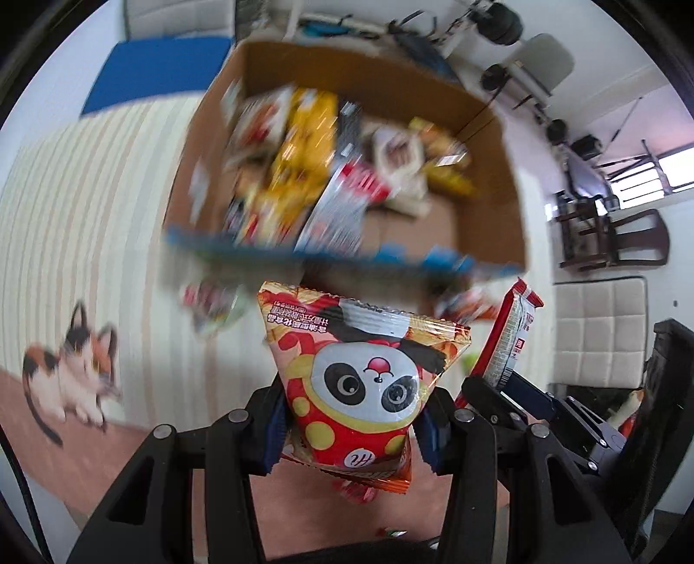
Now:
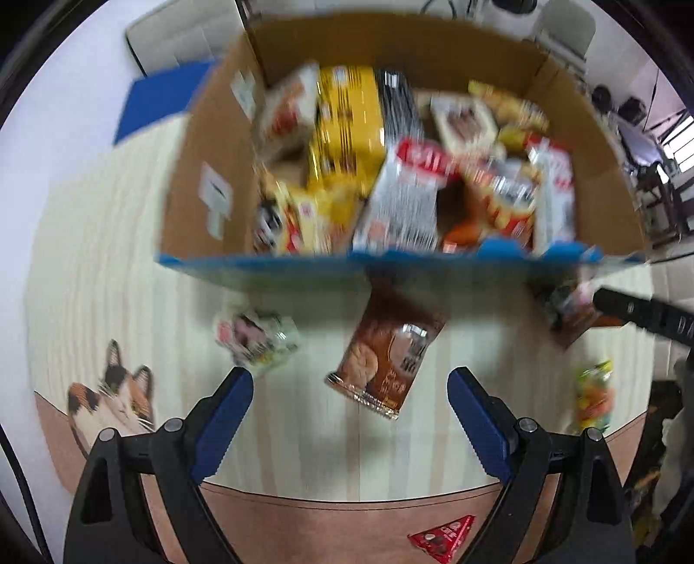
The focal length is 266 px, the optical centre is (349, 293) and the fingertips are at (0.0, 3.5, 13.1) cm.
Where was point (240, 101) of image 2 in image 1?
[227, 107]
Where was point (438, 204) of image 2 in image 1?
[365, 216]
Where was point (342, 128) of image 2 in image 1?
[301, 147]
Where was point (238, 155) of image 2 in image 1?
[217, 154]
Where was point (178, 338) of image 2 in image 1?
[144, 301]
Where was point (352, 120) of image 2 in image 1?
[309, 142]
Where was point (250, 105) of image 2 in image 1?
[232, 110]
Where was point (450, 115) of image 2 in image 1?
[388, 146]
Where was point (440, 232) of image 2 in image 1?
[363, 237]
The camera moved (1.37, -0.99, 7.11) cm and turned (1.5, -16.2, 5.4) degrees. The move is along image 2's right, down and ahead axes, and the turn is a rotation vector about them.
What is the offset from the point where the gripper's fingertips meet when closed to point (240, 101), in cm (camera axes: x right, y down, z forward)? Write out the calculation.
Same point in image 1: (227, 107)
Lens distortion: too large to triangulate
Depth ~ 18.0 cm
Right of the camera ~ -9.8 cm
Down from the camera ~ -17.5 cm
Offset = (right, down, depth) - fingertips = (-9.8, -17.5, 18.0) - (0.0, 3.5, 13.1) = (-9.8, -21.0, 4.9) cm
Between the fingers? no
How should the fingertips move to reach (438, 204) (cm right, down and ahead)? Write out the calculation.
Same point in image 1: (365, 216)
Lens distortion: too large to triangulate
Depth ~ 19.5 cm
Right of the camera ~ 7.1 cm
Down from the camera ~ -7.1 cm
Offset = (right, down, depth) - fingertips = (7.1, -7.1, 19.5) - (0.0, 3.5, 13.1) = (7.1, -10.6, 6.4) cm
Between the fingers? no
